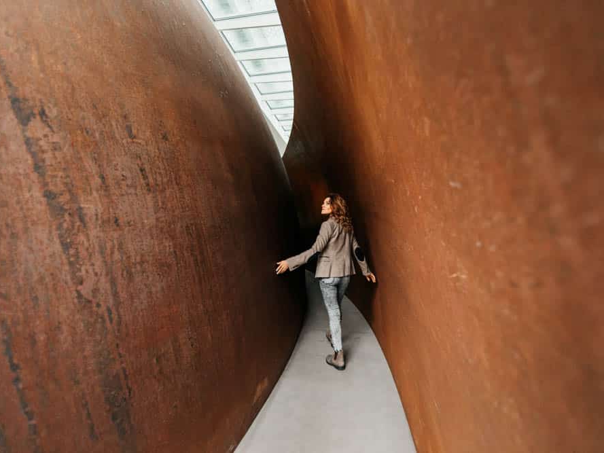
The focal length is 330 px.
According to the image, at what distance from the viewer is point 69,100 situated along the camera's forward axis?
1385 mm

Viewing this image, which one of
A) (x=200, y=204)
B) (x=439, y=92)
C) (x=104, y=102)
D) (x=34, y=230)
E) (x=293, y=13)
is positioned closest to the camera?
(x=439, y=92)

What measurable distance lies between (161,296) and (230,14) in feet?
32.5

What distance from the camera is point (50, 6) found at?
4.70ft

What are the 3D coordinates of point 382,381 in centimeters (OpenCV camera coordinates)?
(64, 123, 258)

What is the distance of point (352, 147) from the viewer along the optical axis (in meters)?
2.56

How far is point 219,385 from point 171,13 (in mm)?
2408

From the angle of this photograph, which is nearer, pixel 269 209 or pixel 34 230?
pixel 34 230

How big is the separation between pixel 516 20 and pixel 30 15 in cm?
172

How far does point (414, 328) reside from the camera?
1710 mm

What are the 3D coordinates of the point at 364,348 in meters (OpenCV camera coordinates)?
(0.60, 1.17, 3.13)

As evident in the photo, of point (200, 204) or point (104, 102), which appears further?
point (200, 204)

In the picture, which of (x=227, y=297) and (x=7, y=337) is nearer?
(x=7, y=337)

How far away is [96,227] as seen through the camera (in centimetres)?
137

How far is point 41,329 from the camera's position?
1173 mm

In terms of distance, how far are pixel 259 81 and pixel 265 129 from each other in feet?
32.9

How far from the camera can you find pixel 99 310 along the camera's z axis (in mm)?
1332

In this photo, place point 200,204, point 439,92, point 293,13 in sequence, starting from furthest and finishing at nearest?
point 293,13 > point 200,204 > point 439,92

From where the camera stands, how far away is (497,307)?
80 centimetres

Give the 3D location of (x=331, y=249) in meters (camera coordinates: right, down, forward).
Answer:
(0.26, 0.20, 2.84)

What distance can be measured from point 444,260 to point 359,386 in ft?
6.01

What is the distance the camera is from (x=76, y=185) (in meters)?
1.34

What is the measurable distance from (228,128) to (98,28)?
42.0 inches
